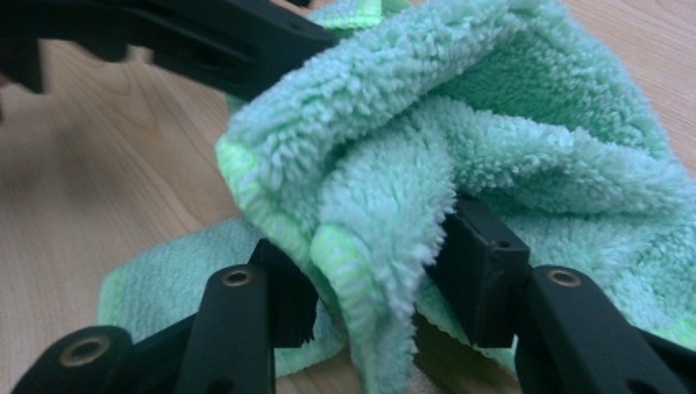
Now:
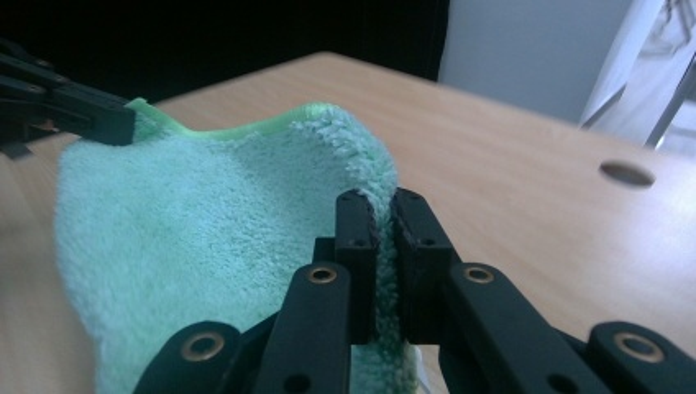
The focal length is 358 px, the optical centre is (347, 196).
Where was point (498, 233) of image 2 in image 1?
out of view
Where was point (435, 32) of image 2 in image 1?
out of view
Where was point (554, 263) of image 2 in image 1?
out of view
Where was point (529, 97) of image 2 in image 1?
out of view
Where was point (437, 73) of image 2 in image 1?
out of view
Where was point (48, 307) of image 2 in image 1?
[36, 179]
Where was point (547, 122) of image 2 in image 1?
out of view
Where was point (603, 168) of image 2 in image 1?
out of view
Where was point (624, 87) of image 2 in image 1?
out of view
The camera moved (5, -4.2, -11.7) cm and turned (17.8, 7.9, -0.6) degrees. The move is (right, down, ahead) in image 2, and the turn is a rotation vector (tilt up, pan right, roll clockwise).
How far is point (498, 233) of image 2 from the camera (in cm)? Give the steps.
Match in image 1: out of view, so can't triangulate
Estimated depth ≈ 30.9 cm
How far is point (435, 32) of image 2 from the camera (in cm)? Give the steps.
Match in image 1: out of view, so can't triangulate
Estimated depth ≈ 171.3 cm
